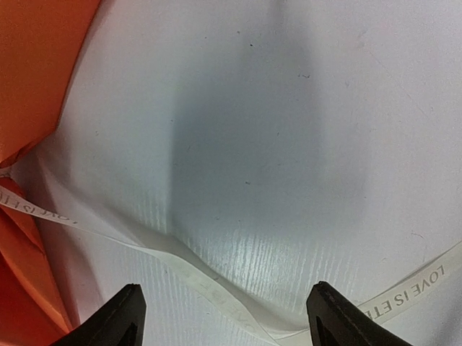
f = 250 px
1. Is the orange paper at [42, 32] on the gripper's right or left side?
Left
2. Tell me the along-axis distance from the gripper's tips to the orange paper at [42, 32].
0.081 meters
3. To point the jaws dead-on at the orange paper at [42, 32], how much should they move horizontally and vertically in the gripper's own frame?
Left: 0.121 meters / up: 0.120 meters
